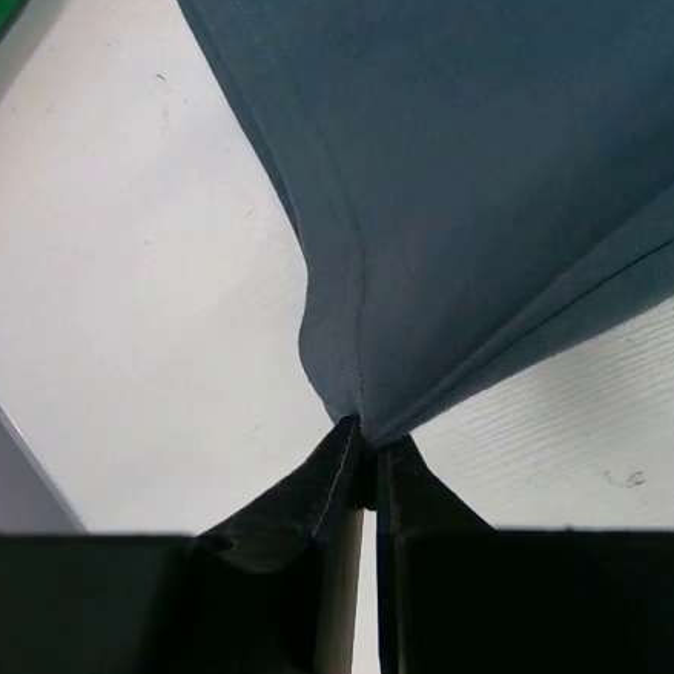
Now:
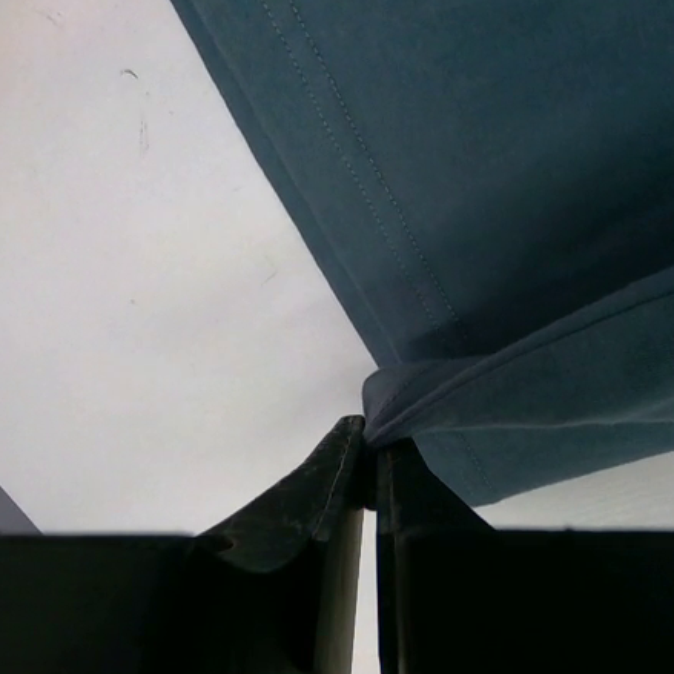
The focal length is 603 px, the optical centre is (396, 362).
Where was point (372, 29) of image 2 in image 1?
[316, 38]
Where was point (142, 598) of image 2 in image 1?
on the gripper
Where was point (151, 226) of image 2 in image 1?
[166, 182]
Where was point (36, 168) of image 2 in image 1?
[86, 147]
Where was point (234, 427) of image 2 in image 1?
[219, 340]
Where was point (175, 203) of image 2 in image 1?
[185, 164]
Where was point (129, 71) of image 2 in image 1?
[159, 75]
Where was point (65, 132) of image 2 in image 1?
[110, 120]
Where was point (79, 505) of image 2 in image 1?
[86, 437]
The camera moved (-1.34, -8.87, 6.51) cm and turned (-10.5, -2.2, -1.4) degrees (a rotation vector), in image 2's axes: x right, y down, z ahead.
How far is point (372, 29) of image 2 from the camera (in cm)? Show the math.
Same point in image 1: (316, 38)
Lens distortion: small
With the camera's turn undone = (316, 38) rotated by (10.5, 2.2, 1.4) degrees = (341, -122)
Disparity in y = -122 - 29 = -151 px
Pixels from centre = -122 - 362 = -484 px
Depth = (focal length * move down - pixels from centre * move ahead) / disparity = (603 * (-8.87) - (-484) * 6.51) / (-151) = (-5348.61 - (-3150.84)) / (-151) = -2197.77 / (-151) = 14.6 cm
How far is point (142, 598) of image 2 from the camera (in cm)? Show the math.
Same point in image 1: it moves with the camera, so can't triangulate
Estimated depth ≈ 3.9 cm
